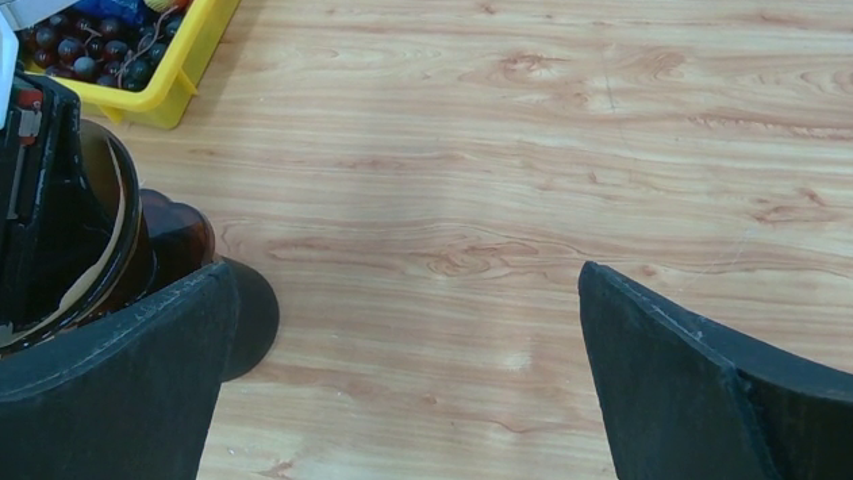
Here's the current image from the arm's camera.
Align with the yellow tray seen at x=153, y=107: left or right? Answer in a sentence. The lateral correction needed for the yellow tray seen at x=153, y=107 is to the left.
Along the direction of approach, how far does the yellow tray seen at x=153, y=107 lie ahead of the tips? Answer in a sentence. Along the gripper's pointing direction, the yellow tray seen at x=153, y=107 lies ahead of the fingertips by 0.28 m.
